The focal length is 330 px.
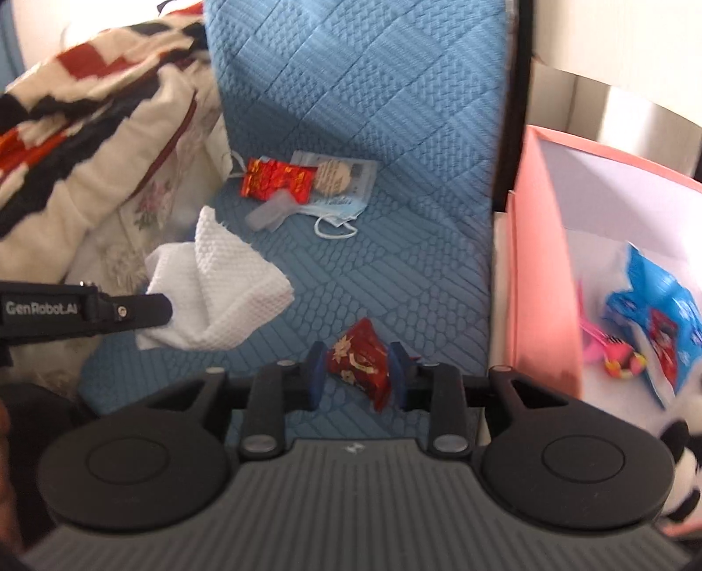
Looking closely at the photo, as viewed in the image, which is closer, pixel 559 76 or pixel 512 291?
pixel 512 291

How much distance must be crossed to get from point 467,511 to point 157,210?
16.89 inches

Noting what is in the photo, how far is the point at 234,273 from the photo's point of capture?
0.20 m

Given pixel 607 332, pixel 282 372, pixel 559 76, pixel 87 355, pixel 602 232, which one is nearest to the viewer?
pixel 282 372

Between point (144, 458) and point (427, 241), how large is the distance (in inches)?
12.81

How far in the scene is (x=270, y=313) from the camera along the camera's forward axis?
21.3 centimetres

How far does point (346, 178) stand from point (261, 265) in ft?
0.74

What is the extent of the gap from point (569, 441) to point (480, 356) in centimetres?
20.5

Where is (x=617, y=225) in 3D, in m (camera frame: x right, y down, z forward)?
(0.322, -0.059, 0.300)

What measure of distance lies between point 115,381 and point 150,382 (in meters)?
0.05

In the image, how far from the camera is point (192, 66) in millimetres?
412

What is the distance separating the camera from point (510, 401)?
0.07 m

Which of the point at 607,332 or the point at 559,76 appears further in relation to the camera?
the point at 559,76

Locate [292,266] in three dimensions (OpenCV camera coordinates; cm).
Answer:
(-6.4, -0.8, 32.9)

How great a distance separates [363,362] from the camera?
233 millimetres

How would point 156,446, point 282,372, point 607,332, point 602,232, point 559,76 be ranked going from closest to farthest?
1. point 156,446
2. point 282,372
3. point 607,332
4. point 602,232
5. point 559,76

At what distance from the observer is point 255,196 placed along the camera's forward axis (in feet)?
1.36

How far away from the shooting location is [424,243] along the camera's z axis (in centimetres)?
33.9

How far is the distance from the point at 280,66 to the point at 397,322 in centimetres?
32.6

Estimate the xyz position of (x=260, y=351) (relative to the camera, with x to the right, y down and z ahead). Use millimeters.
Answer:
(-80, 65, 261)

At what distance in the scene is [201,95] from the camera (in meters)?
0.37

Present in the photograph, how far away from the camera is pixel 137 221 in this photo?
1.076 ft

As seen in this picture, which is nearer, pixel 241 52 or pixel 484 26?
pixel 484 26
